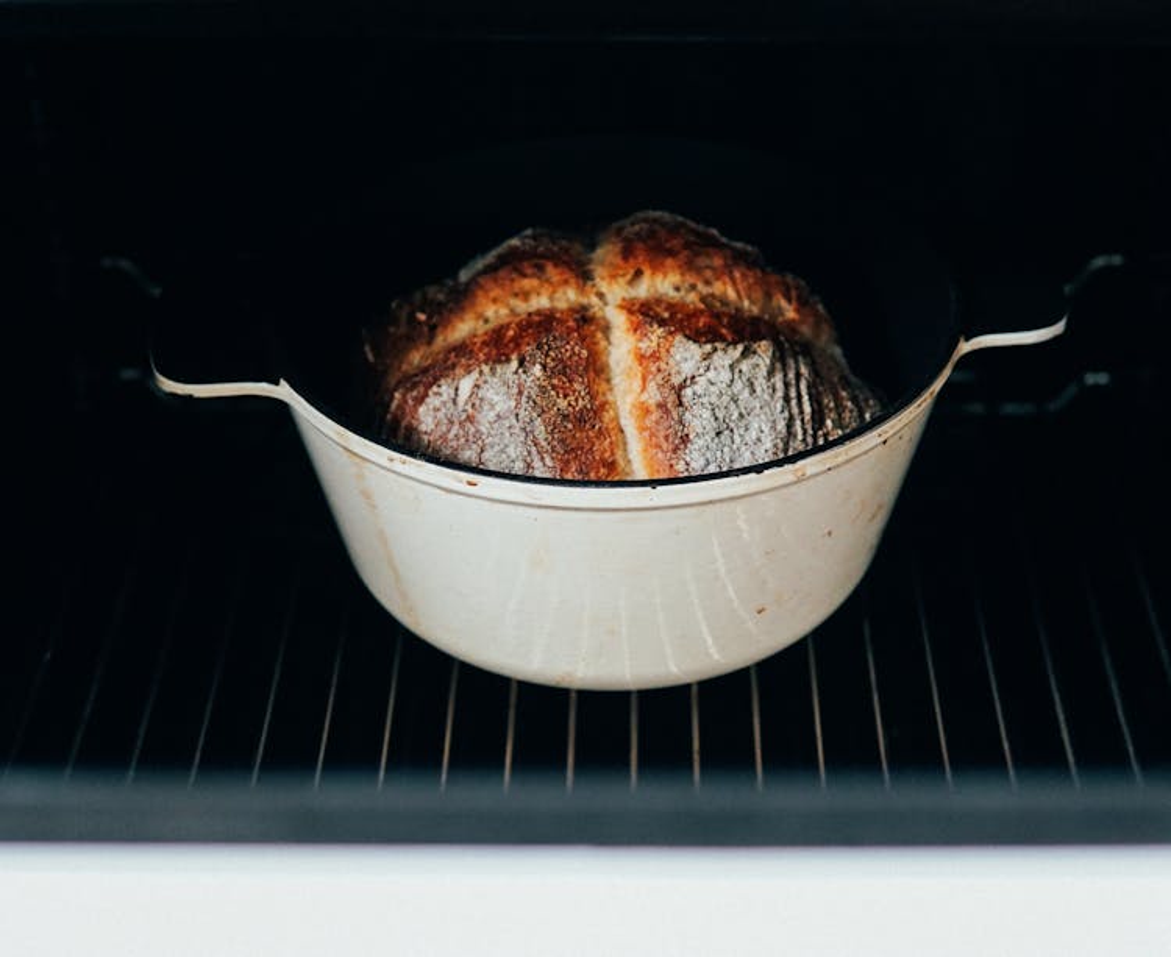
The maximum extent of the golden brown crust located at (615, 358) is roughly 19.1 cm.
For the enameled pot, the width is 29.4 cm.
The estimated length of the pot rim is 23.8 cm.
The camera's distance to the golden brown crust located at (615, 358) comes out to 85.6 cm.
